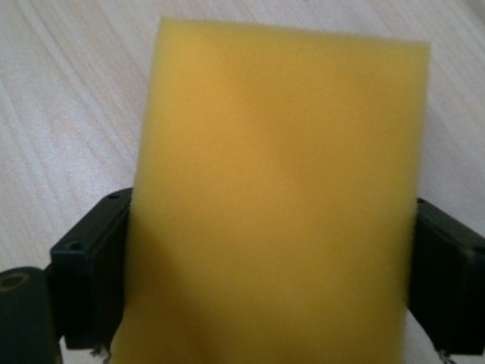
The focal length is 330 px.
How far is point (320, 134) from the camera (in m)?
0.076
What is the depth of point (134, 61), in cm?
12.3
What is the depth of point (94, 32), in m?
0.125
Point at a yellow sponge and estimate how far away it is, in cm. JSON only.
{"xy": [273, 205], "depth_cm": 7.6}
